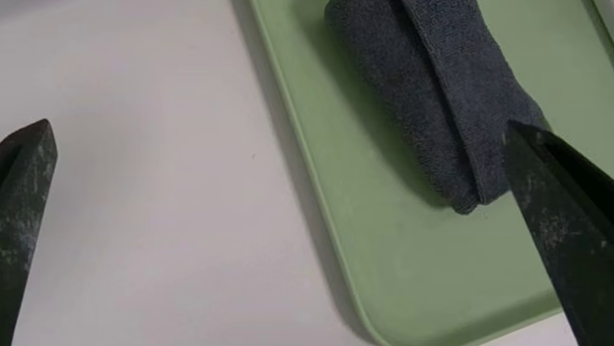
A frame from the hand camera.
Q: What's the depth to the surface at (322, 129)? Tell me briefly.
A: 30.1 cm, roughly.
Q: Estimate how far the surface at (558, 233) lies from the surface at (126, 317) in the physical scene. Tell me briefly.
A: I'd say 21.8 cm.
Q: Compute the depth of the surface at (237, 229) in camera coordinates. Tell me briefly.
A: That's 29.0 cm.
Q: Along the viewing direction, how far away is the surface at (126, 317)? Tell me briefly.
A: 27.5 cm, roughly.
Q: How much distance separates the camera from the surface at (131, 259)? Tell me briefly.
A: It's roughly 27.8 cm from the lens.
